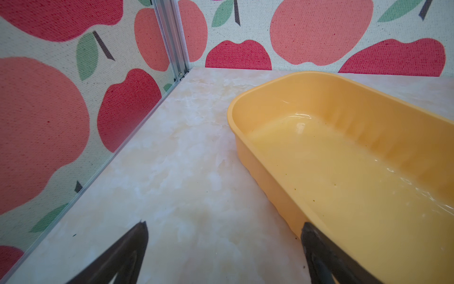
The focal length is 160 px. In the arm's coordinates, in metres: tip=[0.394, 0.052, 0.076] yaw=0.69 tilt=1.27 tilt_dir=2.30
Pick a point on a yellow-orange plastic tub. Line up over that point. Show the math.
Yellow-orange plastic tub: at (347, 156)
Going straight down, the gripper lands at: (230, 258)
Offset right in the image ≈ 0.153 m
Offset up in the image ≈ 0.097 m
Image right, in the arm's axes = (cos(yaw), sin(yaw)) = (cos(0.69), sin(0.69)) = (0.771, 0.637)
Image up, in the arm's axes = (-sin(yaw), cos(yaw)) = (-0.637, 0.771)
Move = offset right × image right + offset up × image up = 0.153 × (0.771, 0.637) + 0.097 × (-0.637, 0.771) = (0.056, 0.172) m
Goal = tip + move = (0.394, 0.052) + (0.056, 0.172) = (0.450, 0.224) m
Length of the move = √(0.056² + 0.172²) = 0.181 m
Lined up already (within 0.02 m)? 0.181 ≥ 0.02, so no
